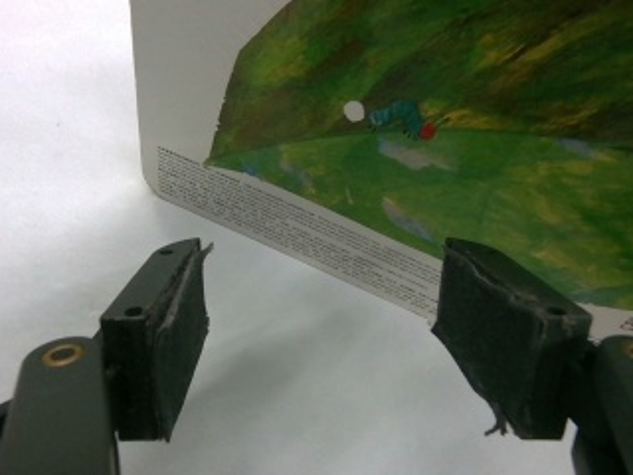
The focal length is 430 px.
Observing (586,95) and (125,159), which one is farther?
(125,159)

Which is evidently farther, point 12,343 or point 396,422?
point 396,422

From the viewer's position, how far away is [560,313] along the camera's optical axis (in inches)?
2.79

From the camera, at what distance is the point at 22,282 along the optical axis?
12.2cm

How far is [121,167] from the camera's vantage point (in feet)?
0.520

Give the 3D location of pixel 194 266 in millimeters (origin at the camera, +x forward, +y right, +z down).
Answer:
(89, -26, 6)

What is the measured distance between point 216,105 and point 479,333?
9.1 cm

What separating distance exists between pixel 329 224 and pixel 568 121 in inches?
2.79

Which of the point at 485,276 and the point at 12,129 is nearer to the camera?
the point at 485,276

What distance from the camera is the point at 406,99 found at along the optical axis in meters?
0.105

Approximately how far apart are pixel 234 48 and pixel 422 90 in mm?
49

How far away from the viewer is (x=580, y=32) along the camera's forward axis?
8.4 centimetres

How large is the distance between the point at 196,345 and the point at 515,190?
8.6cm

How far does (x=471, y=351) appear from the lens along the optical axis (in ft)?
0.294

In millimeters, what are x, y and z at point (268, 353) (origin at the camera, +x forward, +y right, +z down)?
(133, -15, 36)

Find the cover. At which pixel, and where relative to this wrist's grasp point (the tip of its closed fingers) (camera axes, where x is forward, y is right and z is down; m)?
[463,149], offset (-0.005, 0.034, -0.029)

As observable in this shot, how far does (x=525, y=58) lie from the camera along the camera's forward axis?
90 mm

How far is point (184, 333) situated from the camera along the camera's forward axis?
0.260 ft
